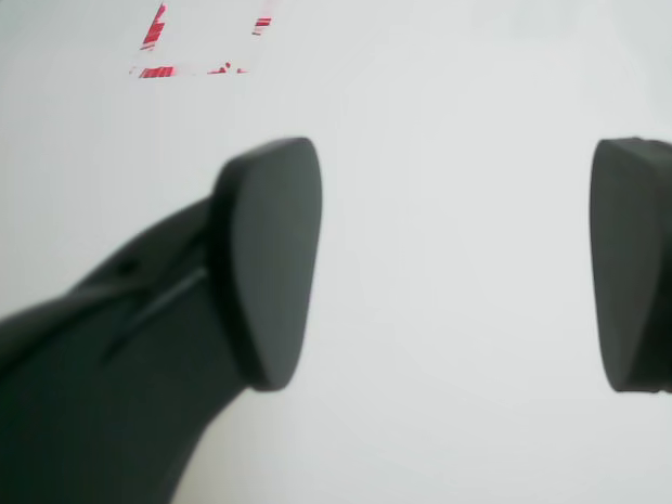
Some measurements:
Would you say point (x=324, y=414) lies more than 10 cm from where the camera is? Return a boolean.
True
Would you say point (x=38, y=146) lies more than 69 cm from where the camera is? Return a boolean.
False
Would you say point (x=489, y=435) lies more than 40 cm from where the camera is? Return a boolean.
False
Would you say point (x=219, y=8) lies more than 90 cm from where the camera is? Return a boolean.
False
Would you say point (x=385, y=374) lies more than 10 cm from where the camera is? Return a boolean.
True
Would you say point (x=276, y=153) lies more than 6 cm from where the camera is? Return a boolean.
True
